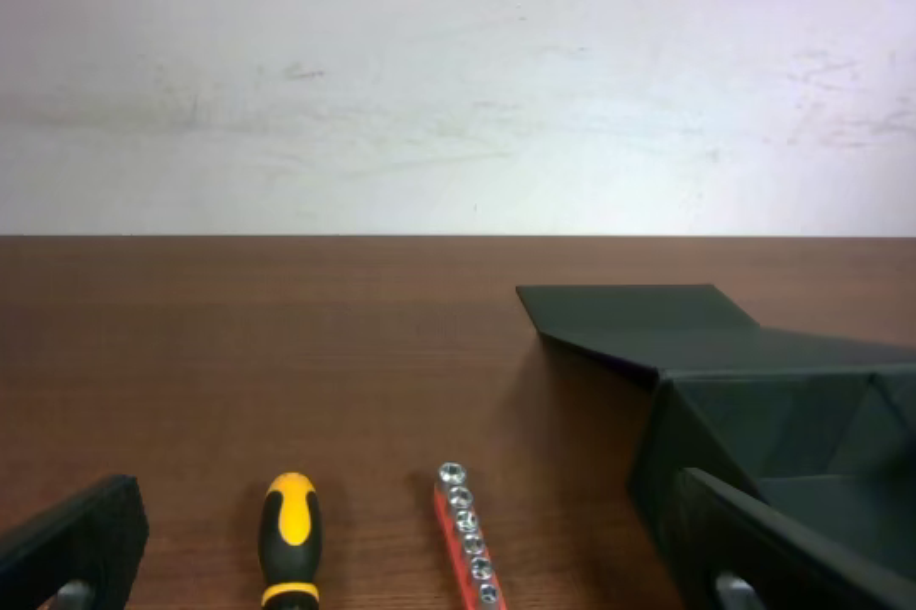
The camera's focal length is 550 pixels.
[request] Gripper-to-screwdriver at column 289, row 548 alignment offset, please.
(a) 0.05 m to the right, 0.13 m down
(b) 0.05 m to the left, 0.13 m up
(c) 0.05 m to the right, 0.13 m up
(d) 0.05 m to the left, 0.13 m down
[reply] d
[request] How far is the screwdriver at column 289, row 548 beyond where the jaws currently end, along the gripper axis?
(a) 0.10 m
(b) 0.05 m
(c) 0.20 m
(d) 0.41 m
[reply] a
